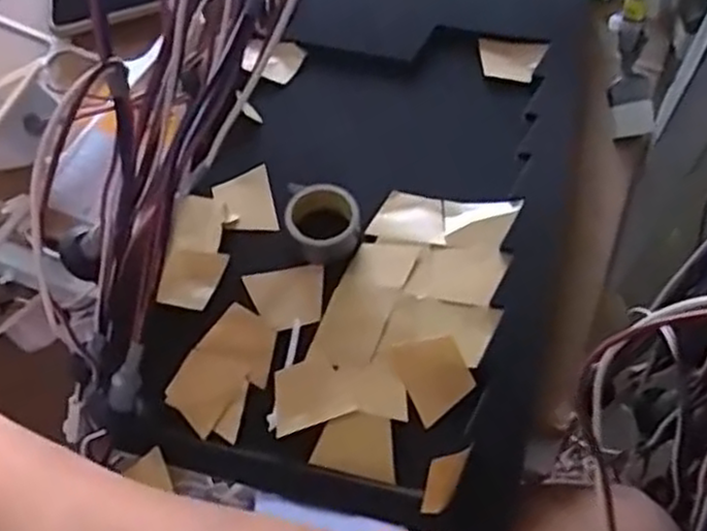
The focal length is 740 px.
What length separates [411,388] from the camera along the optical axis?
362mm

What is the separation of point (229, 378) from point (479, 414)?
126 mm

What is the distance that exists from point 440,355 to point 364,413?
0.152 feet

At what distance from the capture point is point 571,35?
0.455 meters

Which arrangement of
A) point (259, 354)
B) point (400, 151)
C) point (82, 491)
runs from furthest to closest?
point (400, 151) → point (259, 354) → point (82, 491)

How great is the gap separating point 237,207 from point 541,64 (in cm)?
20.0

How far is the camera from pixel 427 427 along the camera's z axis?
36.0 cm

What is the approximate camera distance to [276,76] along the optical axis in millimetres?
451

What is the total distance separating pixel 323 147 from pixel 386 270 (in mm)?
90

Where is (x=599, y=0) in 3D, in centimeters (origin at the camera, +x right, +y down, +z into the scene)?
(15.7, -16.9, 47.5)

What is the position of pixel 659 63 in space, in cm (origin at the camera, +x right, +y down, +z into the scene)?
(19.4, -12.8, 47.1)

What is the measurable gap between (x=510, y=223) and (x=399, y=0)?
0.177 m

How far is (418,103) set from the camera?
441 millimetres

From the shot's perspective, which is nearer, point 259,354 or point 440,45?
point 259,354

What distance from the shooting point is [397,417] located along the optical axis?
0.359 meters

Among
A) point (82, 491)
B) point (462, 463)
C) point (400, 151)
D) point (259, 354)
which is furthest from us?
point (400, 151)

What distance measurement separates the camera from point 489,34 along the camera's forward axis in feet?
1.521

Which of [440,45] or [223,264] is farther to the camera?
[440,45]

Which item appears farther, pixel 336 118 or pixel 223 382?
pixel 336 118

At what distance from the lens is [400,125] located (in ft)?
1.427

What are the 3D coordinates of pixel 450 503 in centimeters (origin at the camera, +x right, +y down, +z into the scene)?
(4.5, 11.0, 34.2)

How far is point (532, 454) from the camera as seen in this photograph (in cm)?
35.9

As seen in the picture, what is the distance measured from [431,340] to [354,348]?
3.9 centimetres
